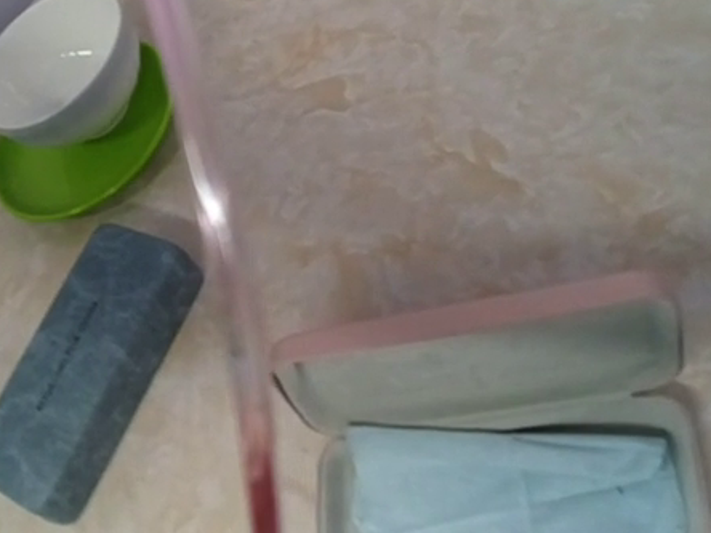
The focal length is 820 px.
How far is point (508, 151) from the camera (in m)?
0.422
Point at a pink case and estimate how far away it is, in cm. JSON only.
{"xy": [572, 356], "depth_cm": 30.2}
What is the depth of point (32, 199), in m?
0.551
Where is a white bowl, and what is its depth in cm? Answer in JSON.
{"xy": [56, 80], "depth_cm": 57.2}
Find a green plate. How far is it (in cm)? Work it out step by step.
Pixel: (42, 181)
Endpoints: (1, 201), (167, 95)
Apparent size = √((167 - 1)² + (201 - 95)²) = 197 px
Physical size ≈ 13.7 cm
Distance = focal length × physical size / apparent size = 820 × 13.7 / 197 = 57.0 cm
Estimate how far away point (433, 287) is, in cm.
40.0
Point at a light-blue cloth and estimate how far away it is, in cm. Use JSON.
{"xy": [441, 496], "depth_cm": 33.8}
